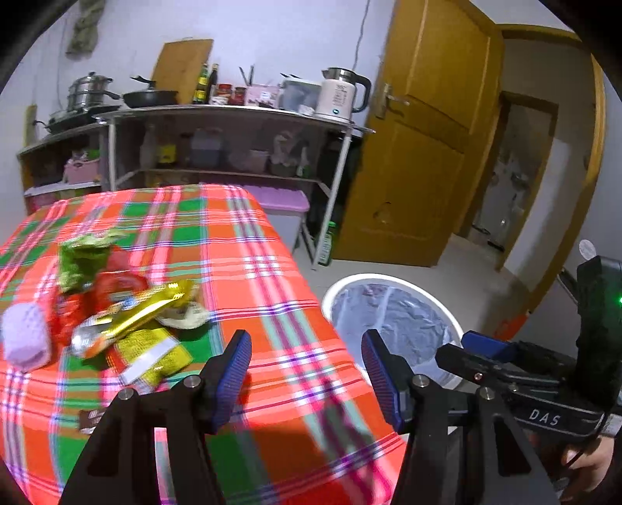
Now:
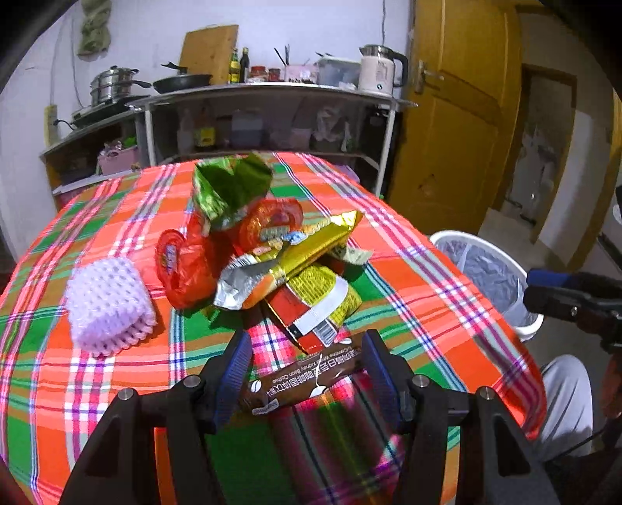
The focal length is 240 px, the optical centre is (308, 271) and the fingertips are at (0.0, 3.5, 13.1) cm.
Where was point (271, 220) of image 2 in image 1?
[115, 287]
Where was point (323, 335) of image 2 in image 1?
[139, 389]
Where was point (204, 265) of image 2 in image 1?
[78, 317]
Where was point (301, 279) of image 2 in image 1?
[127, 341]
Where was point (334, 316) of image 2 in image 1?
[146, 376]
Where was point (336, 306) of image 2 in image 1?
[147, 368]
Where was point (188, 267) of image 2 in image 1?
[66, 318]
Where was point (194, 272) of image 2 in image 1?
[70, 322]
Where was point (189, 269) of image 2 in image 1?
[66, 319]
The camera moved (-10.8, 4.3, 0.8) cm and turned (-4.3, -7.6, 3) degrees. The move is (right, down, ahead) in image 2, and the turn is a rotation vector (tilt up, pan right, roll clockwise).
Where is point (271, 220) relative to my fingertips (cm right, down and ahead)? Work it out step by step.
Match in image 1: (115, 287)
Lens distortion: too large to triangulate
Estimated depth ~ 15.4 cm
Right of the camera = (x - centre x) * depth / focal length = (271 - 308) * 15.4 / 240 = -2.4 cm
Down from the camera = (y - centre y) * depth / focal length = (220 - 271) * 15.4 / 240 = -3.3 cm
Offset = (right, down, depth) - fingertips = (-2.4, -3.3, 15.4) - (0.0, 3.5, 13.1) = (-2.4, -6.8, 2.3) cm
Between the fingers? no
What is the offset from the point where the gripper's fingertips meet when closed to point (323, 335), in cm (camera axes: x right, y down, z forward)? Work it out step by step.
Match in image 1: (139, 389)
Lens distortion: too large to triangulate
Estimated depth ~ 13.9 cm
Right of the camera = (x - centre x) * depth / focal length = (323 - 308) * 13.9 / 240 = 0.9 cm
Down from the camera = (y - centre y) * depth / focal length = (335 - 271) * 13.9 / 240 = 3.7 cm
Offset = (right, down, depth) - fingertips = (0.9, 3.7, 13.9) - (0.0, 3.5, 13.1) = (0.9, 0.2, 0.8) cm
Between the fingers? maybe
